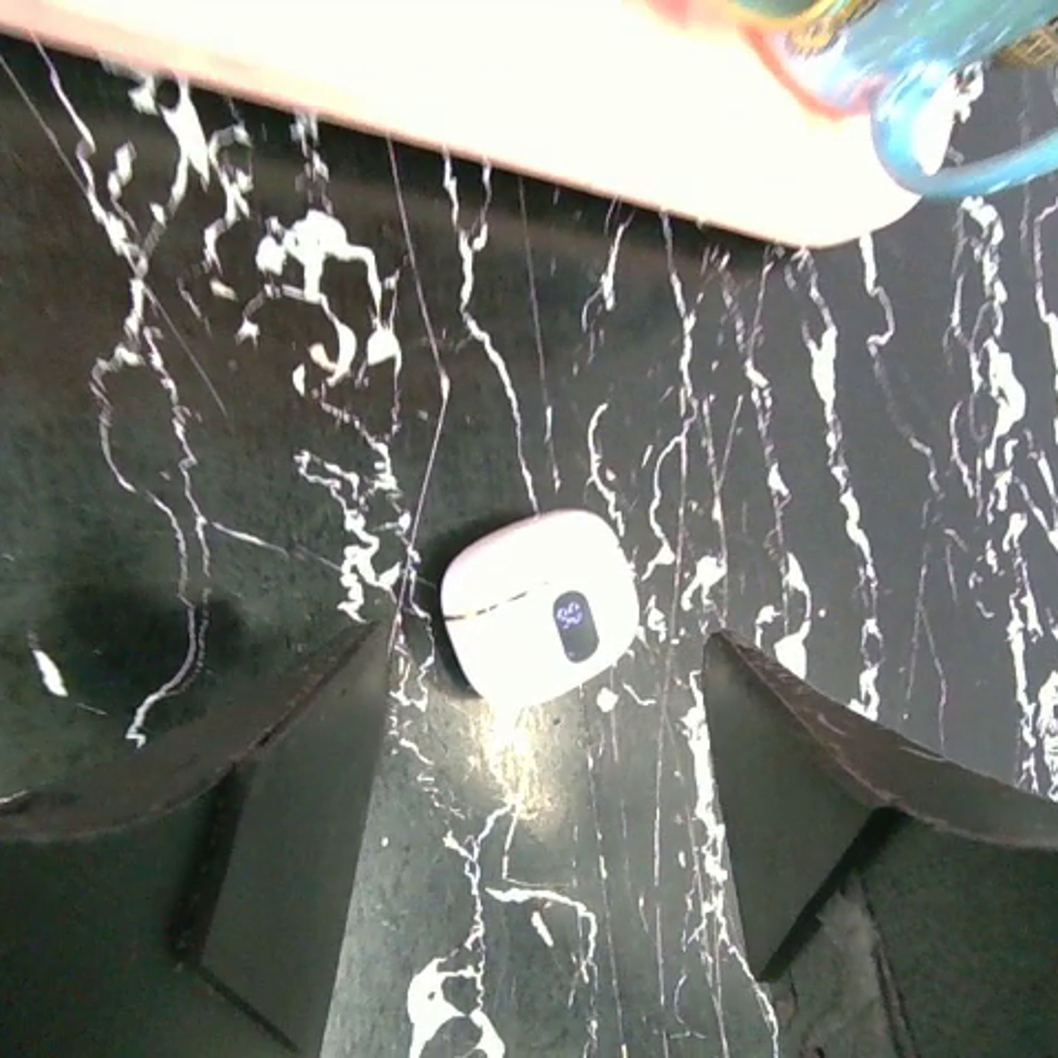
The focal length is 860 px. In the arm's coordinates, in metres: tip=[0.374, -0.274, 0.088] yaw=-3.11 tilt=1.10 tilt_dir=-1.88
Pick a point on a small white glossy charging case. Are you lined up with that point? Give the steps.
Small white glossy charging case: pixel (538, 596)
Going straight down, the gripper lands at: (369, 648)
Gap right in the image ≈ 0.034 m
Gap up in the image ≈ 0.014 m
Image right, in the arm's axes = (cos(yaw), sin(yaw)) = (cos(-3.11), sin(-3.11)) = (-1.000, -0.032)
Image up, in the arm's axes = (-sin(yaw), cos(yaw)) = (0.032, -1.000)
Move = gap right × image right + gap up × image up = 0.034 × (-1.000, -0.032) + 0.014 × (0.032, -1.000) = (-0.034, -0.015) m
Goal = tip + move = (0.374, -0.274) + (-0.034, -0.015) = (0.340, -0.289) m
Distance to move = √((-0.034)² + (-0.015)²) = 0.037 m
Lined up (within 0.02 m)? 0.037 ≥ 0.02, so no
